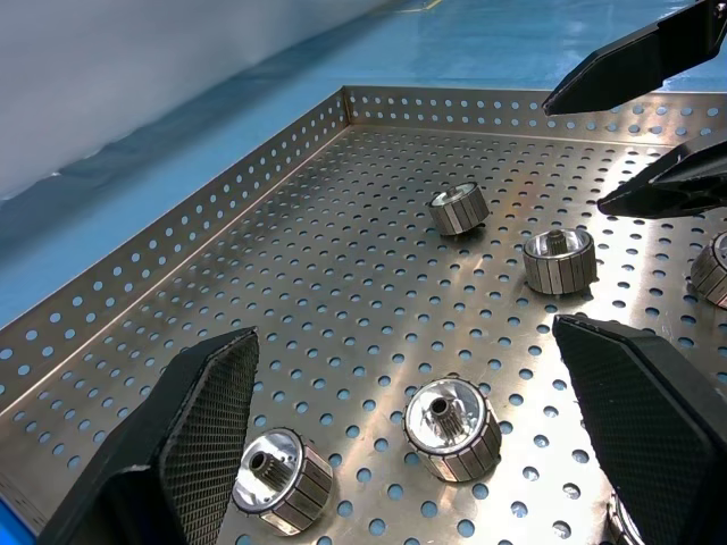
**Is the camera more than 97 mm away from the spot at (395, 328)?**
Yes.

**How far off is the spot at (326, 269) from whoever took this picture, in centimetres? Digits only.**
29.1

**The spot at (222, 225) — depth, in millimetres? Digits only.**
352

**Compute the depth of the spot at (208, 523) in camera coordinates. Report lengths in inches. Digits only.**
2.8

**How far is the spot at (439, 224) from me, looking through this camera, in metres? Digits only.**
0.291

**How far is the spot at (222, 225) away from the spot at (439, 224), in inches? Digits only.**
6.8

